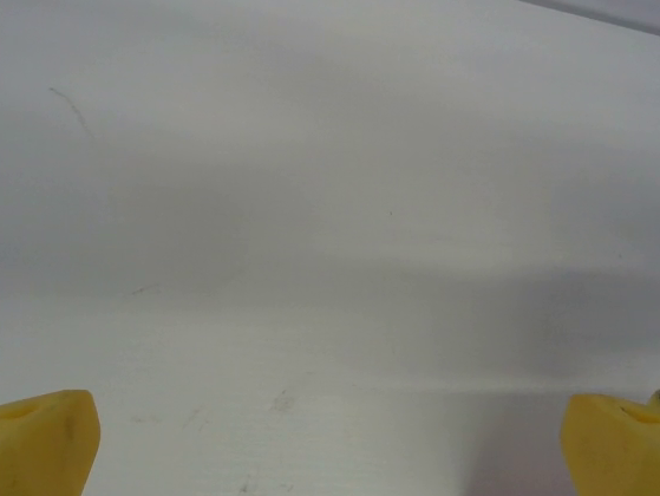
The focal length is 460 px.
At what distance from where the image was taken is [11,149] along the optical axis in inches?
10.44

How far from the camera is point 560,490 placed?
0.907 ft

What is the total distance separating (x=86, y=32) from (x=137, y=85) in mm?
55

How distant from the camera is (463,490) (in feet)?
0.857

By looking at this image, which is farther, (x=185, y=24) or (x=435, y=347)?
(x=185, y=24)

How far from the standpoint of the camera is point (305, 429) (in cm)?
25.1

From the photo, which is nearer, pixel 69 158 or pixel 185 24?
pixel 69 158

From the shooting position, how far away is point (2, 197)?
0.254 meters

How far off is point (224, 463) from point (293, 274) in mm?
110

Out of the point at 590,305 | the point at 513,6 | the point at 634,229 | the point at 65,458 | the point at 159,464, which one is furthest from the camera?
the point at 513,6

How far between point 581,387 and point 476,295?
9.1 centimetres

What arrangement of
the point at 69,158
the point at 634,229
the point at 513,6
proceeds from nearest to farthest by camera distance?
the point at 69,158
the point at 634,229
the point at 513,6

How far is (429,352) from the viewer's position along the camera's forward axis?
28.8cm

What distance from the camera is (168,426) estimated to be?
0.234m

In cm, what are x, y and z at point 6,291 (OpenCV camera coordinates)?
(-16.9, 2.3, 23.7)

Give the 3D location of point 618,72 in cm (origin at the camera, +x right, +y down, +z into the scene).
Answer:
(28.3, -17.2, 45.5)

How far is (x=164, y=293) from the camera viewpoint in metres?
0.258

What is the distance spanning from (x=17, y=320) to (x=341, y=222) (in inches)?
7.55

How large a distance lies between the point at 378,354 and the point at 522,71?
0.299 metres

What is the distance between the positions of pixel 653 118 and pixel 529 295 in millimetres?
258

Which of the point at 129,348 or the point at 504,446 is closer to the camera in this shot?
the point at 129,348

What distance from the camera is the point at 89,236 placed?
0.848ft

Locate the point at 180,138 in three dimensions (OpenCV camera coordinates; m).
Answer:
(-0.098, -0.071, 0.298)
